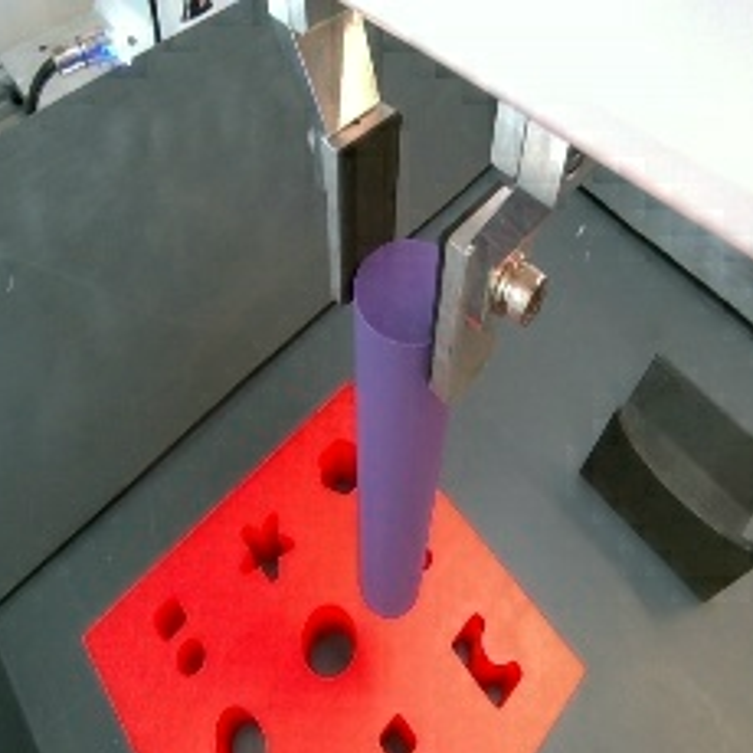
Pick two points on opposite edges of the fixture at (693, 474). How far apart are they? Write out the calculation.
Real span ≈ 11.3 cm
Edges: (637, 531), (741, 427)
Span in pixels = √((741 - 637)² + (531 - 427)²) = 147 px
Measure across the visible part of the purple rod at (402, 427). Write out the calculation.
Real span ≈ 3.0 cm
Edges: (359, 429), (445, 427)
Span in pixels = √((445 - 359)² + (429 - 427)²) = 86 px
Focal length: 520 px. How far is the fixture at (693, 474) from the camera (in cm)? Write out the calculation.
Distance = focal length · real span / span in pixels = 520 · 11.3 / 147 = 40.0 cm
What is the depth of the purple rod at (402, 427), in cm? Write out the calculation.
Distance = focal length · real span / span in pixels = 520 · 3.0 / 86 = 18.1 cm
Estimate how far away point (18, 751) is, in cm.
32.5
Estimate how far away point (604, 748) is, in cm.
35.3
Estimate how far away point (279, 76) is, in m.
0.444
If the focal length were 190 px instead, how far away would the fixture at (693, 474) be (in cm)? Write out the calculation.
Distance = focal length · real span / span in pixels = 190 · 11.3 / 147 = 14.6 cm
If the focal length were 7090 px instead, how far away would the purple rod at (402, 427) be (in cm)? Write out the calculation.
Distance = focal length · real span / span in pixels = 7090 · 3.0 / 86 = 247.3 cm
